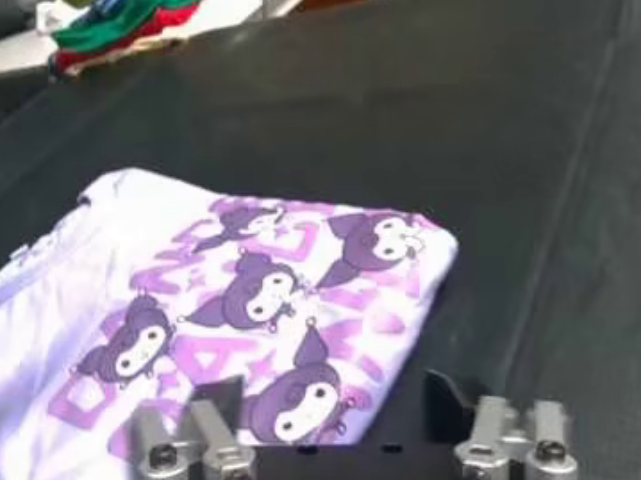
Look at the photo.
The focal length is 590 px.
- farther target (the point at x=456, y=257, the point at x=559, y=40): the point at x=559, y=40
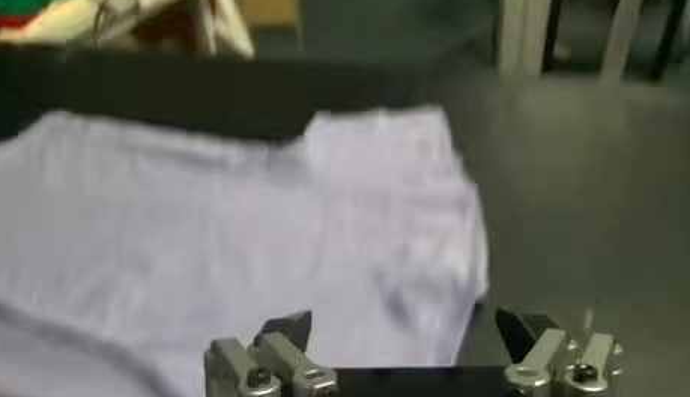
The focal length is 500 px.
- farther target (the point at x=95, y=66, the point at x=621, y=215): the point at x=95, y=66
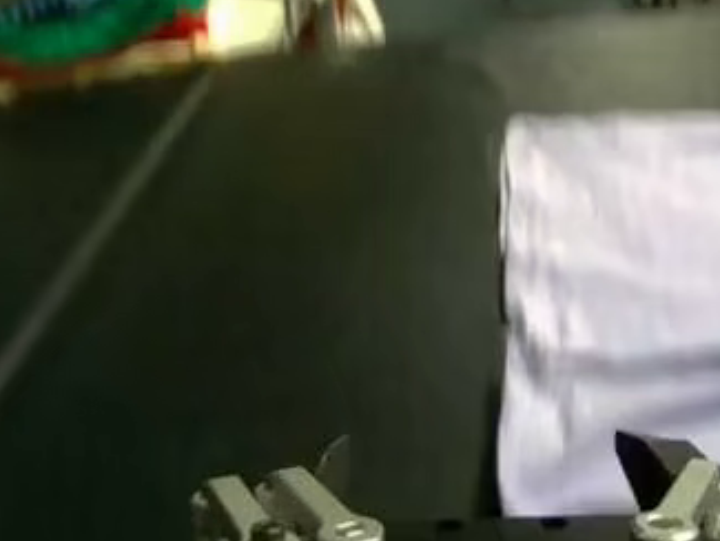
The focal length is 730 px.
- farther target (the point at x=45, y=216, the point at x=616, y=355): the point at x=45, y=216
